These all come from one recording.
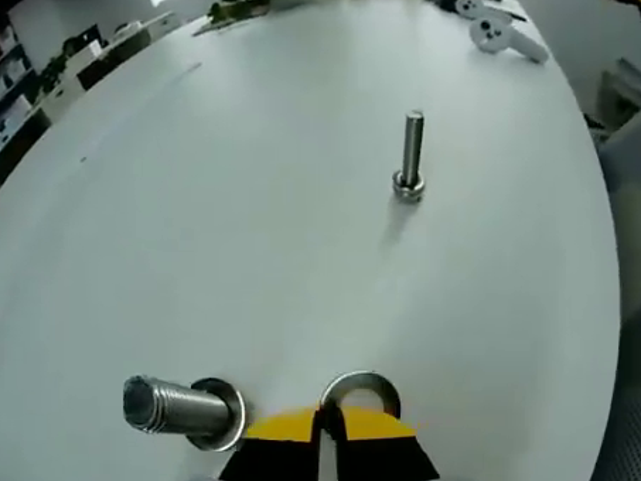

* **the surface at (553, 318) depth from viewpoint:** 127 mm.
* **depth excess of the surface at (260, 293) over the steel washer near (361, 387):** 43 mm.
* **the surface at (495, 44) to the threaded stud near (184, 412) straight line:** 535 mm.
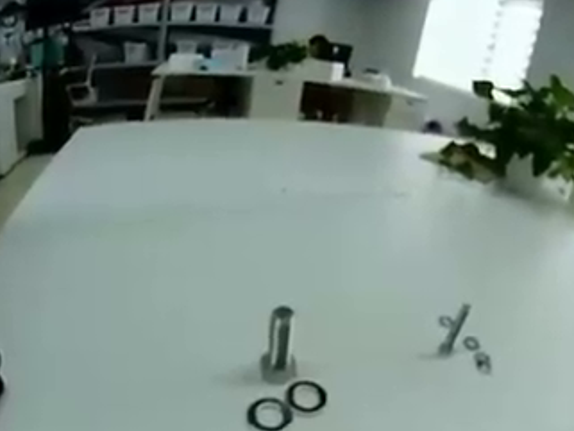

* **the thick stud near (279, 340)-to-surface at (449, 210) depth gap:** 417 mm.
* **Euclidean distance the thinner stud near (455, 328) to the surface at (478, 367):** 56 mm.
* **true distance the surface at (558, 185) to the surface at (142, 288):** 1398 mm.
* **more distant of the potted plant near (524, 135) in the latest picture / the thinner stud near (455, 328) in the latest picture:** The potted plant.
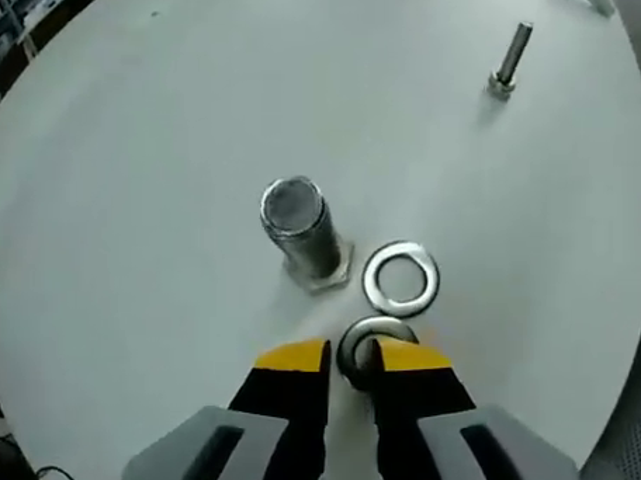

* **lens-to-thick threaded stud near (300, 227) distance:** 77 mm.
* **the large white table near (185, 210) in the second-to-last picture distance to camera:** 573 mm.
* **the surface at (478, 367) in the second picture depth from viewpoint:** 326 mm.
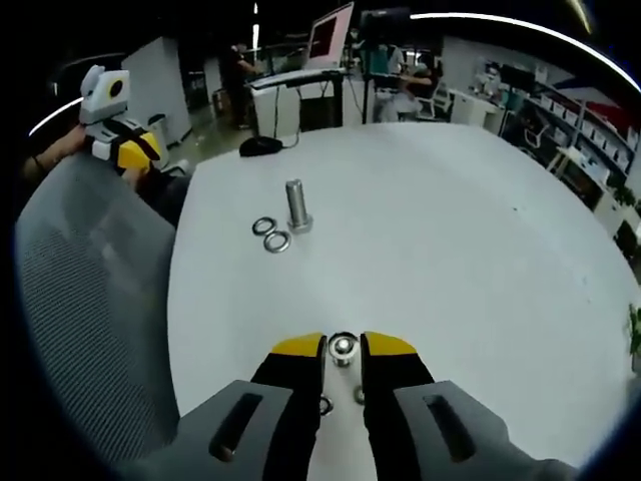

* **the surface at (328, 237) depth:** 264 mm.
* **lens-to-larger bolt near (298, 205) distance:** 245 mm.
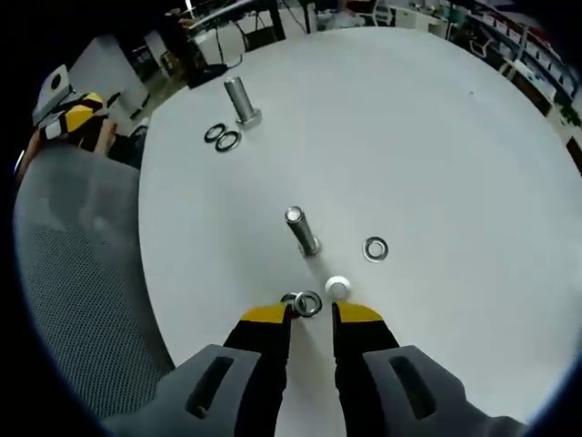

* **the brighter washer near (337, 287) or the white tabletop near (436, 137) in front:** The brighter washer.
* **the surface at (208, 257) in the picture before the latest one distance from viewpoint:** 244 mm.
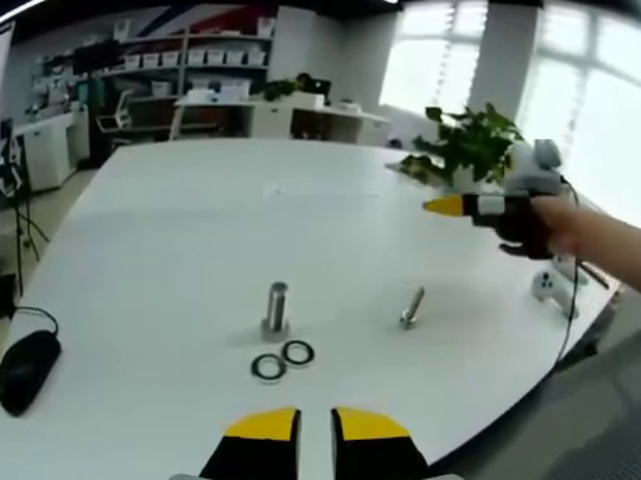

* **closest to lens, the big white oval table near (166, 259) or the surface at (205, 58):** The big white oval table near (166, 259).
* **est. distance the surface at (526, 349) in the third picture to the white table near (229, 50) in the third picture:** 295 mm.
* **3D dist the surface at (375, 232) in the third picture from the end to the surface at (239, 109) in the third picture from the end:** 3701 mm.
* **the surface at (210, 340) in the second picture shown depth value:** 335 mm.
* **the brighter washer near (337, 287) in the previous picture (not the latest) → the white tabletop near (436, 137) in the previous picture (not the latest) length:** 196 mm.
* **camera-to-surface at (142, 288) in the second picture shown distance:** 392 mm.
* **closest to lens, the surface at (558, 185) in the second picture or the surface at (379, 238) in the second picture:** The surface at (379, 238) in the second picture.
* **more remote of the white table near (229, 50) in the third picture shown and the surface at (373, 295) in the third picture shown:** The white table near (229, 50) in the third picture shown.
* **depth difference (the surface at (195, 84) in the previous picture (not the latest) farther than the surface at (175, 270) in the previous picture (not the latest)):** 171 mm.
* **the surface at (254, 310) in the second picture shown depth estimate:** 380 mm.
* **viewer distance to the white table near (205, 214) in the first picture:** 204 mm.
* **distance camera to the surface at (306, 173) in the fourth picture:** 374 mm.
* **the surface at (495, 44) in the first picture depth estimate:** 325 mm.
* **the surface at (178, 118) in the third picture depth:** 186 mm.
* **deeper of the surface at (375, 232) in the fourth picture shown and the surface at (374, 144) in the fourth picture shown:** The surface at (374, 144) in the fourth picture shown.
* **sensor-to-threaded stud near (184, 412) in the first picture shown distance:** 81 mm.
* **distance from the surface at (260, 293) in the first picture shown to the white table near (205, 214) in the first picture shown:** 81 mm.
